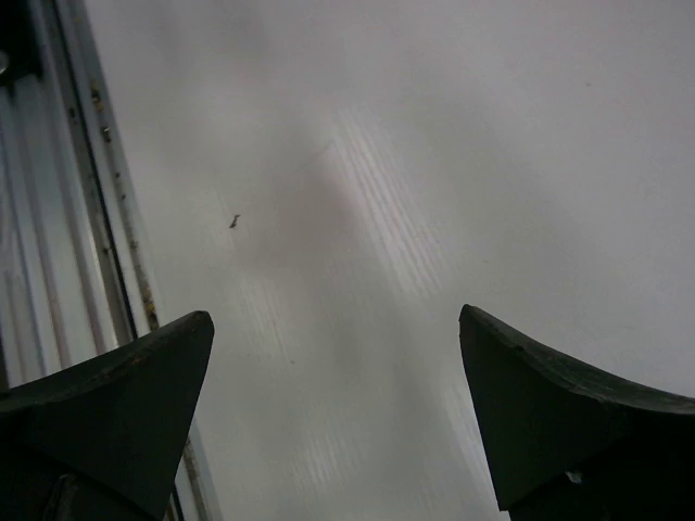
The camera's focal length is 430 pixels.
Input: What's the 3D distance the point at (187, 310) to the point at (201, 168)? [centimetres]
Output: Around 11.4 cm
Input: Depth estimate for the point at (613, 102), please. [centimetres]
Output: Around 30.6 cm
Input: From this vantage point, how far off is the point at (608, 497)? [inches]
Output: Around 2.6 in
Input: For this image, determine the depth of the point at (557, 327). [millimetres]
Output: Around 276 mm
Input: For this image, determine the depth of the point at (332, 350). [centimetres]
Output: Around 29.3 cm
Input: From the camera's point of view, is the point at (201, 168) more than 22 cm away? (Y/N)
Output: Y
